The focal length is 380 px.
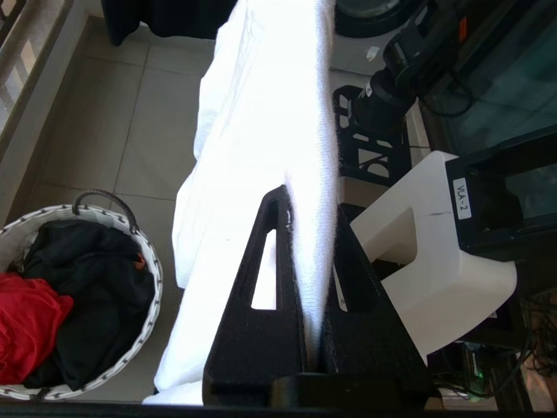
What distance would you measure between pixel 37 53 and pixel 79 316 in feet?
2.626

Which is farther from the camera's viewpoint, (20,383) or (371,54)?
(371,54)

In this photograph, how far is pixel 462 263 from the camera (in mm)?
306

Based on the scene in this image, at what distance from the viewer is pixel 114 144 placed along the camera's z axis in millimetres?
1274

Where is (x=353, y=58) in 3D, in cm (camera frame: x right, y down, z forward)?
(34.8, -69.9, 178.0)

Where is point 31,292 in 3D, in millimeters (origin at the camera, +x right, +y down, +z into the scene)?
(-475, 160, 698)

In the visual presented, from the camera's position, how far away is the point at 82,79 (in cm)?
135.9

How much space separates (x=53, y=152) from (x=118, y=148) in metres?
0.204

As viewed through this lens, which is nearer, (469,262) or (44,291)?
(469,262)

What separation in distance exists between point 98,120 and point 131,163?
209 millimetres

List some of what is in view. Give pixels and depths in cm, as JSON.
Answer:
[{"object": "white housing", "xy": [431, 255], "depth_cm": 34.3}, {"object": "small white sticker", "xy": [462, 198], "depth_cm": 32.3}]

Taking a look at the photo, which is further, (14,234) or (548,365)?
(548,365)

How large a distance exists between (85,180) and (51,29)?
46.5cm

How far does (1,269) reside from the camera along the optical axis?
2.551ft

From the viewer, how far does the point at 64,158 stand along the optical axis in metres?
1.212

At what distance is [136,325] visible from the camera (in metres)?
0.783

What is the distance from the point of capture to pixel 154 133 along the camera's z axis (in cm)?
133.2

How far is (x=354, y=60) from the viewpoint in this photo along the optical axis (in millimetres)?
1779
